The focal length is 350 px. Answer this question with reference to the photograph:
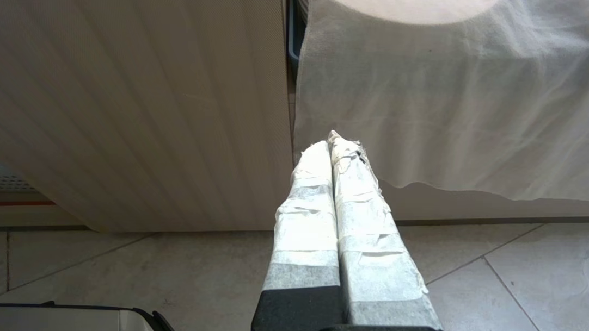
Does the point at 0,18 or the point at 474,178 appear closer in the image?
the point at 0,18

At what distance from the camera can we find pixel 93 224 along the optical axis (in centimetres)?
69.1

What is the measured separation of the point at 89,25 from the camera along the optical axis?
30.8 cm

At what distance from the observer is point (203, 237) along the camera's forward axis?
2.523 ft

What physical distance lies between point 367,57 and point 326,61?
0.04m

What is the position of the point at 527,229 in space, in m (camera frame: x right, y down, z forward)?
(0.513, 0.141, 0.760)

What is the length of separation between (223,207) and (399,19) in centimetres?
42.3

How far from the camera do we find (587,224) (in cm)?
76.3

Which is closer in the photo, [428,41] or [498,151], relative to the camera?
[428,41]

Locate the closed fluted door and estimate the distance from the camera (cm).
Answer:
(126, 97), 38.4 cm

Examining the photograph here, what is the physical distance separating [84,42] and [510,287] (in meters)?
0.81

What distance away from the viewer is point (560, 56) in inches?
14.87

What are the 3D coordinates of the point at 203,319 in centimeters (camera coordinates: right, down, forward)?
(-17.5, 29.7, 67.8)

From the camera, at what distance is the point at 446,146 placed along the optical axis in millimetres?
485

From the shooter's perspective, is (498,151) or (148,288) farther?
(148,288)

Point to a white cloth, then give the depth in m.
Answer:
[468, 101], 0.413 m

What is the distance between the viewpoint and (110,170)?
51.8cm

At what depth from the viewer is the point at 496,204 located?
0.66 m

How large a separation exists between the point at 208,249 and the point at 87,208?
9.58 inches
